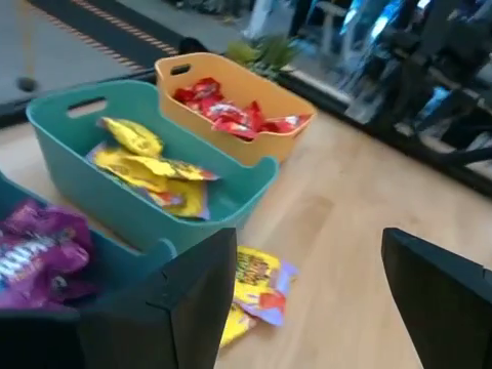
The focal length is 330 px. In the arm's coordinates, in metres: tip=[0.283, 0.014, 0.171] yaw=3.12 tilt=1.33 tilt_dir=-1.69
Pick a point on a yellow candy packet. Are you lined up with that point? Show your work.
Yellow candy packet: pixel (177, 169)
Spot straight below the gripper: below the picture
Error right in the picture ≈ -0.069 m
Error up in the picture ≈ 0.196 m
Picture right, in the arm's axes = (cos(yaw), sin(yaw)) = (cos(3.12), sin(3.12)) = (-1.000, 0.022)
Picture up, in the arm's axes = (-sin(yaw), cos(yaw)) = (-0.022, -1.000)
Move = error right × picture right + error up × picture up = -0.069 × (-1.000, 0.022) + 0.196 × (-0.022, -1.000) = (0.065, -0.198) m
New position = tip + move = (0.283, 0.014) + (0.065, -0.198) = (0.348, -0.184) m
Length of the move = √(0.065² + (-0.198)²) = 0.208 m
Lined up (within 0.02 m)? 0.208 ≥ 0.02, so no
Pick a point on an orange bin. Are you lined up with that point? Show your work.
Orange bin: pixel (181, 70)
Spot straight below the gripper: below the picture
Error right in the picture ≈ -0.122 m
Error up in the picture ≈ 0.406 m
Picture right, in the arm's axes = (cos(yaw), sin(yaw)) = (cos(3.12), sin(3.12)) = (-1.000, 0.022)
Picture up, in the arm's axes = (-sin(yaw), cos(yaw)) = (-0.022, -1.000)
Move = error right × picture right + error up × picture up = -0.122 × (-1.000, 0.022) + 0.406 × (-0.022, -1.000) = (0.113, -0.409) m
New position = tip + move = (0.283, 0.014) + (0.113, -0.409) = (0.396, -0.395) m
Length of the move = √(0.113² + (-0.409)²) = 0.424 m
Lined up (within 0.02 m)? 0.424 ≥ 0.02, so no
